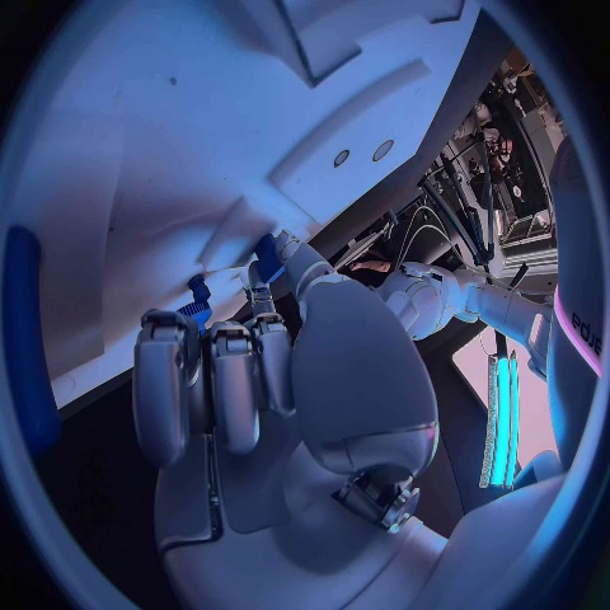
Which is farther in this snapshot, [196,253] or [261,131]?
[196,253]

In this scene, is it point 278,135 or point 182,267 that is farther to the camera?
point 182,267

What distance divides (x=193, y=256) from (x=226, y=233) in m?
0.026

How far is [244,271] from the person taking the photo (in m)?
0.174

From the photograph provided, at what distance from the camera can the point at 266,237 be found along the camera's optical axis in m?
0.126

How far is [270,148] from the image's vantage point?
67 mm

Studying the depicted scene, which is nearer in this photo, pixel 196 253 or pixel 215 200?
pixel 215 200

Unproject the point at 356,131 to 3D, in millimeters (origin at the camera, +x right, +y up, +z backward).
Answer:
(32, 80, -76)

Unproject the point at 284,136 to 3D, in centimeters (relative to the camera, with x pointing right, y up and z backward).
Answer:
(-0.8, 6.3, -6.5)

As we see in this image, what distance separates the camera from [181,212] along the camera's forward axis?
6.3 cm

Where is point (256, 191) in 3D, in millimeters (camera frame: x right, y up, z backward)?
(-25, 52, -87)

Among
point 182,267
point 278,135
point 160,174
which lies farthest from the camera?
point 182,267

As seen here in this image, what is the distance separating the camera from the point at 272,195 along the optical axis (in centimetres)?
9.9

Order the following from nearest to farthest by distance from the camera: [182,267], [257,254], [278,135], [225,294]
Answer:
1. [278,135]
2. [182,267]
3. [257,254]
4. [225,294]

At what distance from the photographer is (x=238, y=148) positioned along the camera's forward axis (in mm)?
57

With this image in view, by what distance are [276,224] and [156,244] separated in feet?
0.278

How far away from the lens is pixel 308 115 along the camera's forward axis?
6.1cm

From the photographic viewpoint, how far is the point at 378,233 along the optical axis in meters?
1.393

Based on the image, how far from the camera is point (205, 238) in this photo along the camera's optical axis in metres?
0.091

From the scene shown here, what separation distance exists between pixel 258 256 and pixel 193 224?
5.8cm

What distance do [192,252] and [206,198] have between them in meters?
0.036

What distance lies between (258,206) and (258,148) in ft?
0.113

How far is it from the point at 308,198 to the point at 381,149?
0.237 feet
